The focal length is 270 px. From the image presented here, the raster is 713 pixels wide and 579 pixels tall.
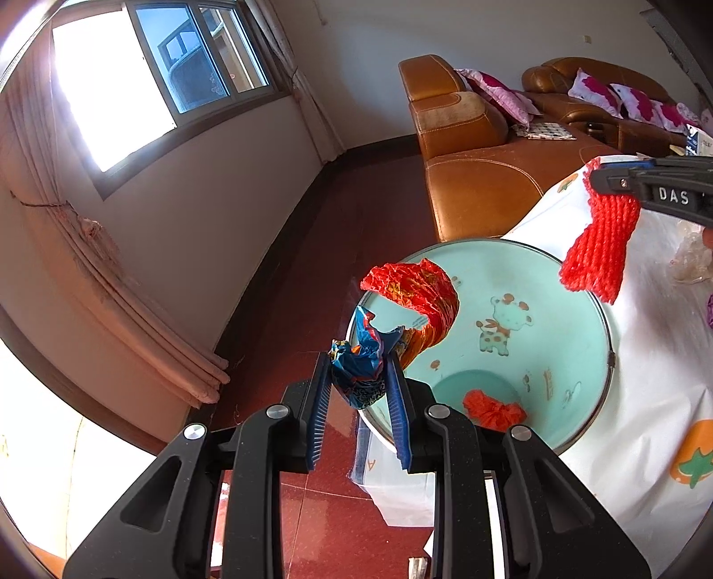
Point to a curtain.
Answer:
(98, 263)

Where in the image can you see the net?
(600, 249)

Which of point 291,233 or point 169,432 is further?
point 291,233

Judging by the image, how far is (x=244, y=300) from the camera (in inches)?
48.90

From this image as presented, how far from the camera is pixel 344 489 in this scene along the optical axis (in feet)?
2.051

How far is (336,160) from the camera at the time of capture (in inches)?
92.93

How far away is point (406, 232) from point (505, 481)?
56.12 inches

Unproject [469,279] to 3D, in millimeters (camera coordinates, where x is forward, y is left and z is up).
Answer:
(290, -126, 16)

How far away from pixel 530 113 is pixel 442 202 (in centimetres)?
127.8

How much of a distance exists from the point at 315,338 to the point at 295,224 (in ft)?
3.117

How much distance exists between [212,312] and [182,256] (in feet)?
0.897

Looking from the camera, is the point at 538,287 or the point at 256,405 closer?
the point at 538,287

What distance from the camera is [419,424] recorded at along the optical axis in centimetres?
7.4

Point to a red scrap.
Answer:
(492, 408)

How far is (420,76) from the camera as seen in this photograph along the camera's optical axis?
3.481 feet

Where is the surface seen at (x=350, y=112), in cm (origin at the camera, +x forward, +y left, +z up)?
(215.0, 6.3, 167.2)

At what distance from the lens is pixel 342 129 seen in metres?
2.273

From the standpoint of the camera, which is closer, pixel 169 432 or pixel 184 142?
pixel 169 432

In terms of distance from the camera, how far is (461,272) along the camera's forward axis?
11.31 inches

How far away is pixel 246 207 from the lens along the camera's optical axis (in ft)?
4.367

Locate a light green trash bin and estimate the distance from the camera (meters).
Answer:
(570, 347), 0.204 meters

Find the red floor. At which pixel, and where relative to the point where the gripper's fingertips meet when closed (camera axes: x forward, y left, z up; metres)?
[339,275], offset (1.195, 0.084, 0.117)
